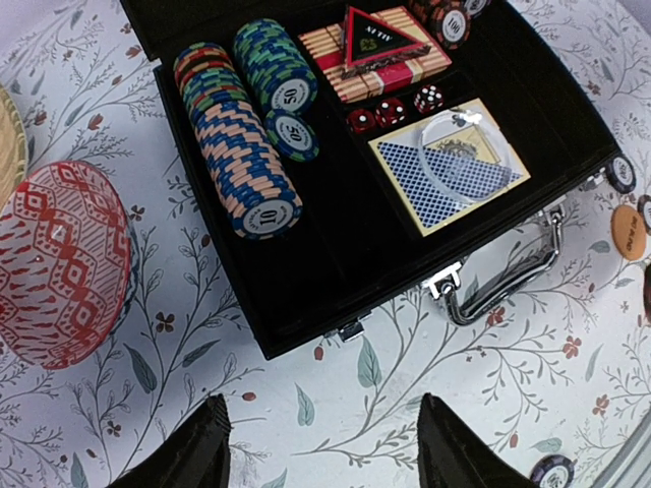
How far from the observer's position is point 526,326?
0.200 metres

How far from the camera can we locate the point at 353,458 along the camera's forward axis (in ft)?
0.594

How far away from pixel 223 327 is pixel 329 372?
2.68 inches

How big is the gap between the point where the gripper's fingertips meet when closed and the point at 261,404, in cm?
11.1

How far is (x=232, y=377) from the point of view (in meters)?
0.191

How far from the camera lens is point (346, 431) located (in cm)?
18.5

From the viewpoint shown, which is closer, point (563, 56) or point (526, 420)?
point (526, 420)

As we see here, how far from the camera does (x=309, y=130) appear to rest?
212 millimetres

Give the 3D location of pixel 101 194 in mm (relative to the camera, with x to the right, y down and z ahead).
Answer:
(-130, -26, 174)

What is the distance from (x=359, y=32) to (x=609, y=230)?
0.816ft

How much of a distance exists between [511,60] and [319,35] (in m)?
0.160

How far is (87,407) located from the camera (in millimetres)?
181

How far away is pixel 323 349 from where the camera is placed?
196 millimetres

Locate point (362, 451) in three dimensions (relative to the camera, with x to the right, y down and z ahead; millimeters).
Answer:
(24, 128, 182)

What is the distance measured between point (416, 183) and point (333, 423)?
149 millimetres

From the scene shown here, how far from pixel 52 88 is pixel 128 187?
15.9 cm

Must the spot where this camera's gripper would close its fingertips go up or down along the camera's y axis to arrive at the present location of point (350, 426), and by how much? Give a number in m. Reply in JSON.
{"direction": "down", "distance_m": 0.059}

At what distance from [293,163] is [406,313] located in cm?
11.3

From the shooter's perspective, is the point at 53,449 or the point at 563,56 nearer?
the point at 53,449

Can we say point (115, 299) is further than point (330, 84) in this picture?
No

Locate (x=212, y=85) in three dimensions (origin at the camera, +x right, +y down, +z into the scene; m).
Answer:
(-0.065, -0.090, 0.183)

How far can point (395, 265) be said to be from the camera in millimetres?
184

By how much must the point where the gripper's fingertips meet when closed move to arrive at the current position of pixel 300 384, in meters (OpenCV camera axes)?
(-0.013, 0.033, 0.097)

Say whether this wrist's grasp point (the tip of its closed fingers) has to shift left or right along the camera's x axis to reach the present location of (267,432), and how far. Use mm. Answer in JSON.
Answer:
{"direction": "left", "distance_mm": 33}

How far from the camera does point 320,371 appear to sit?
0.193 m
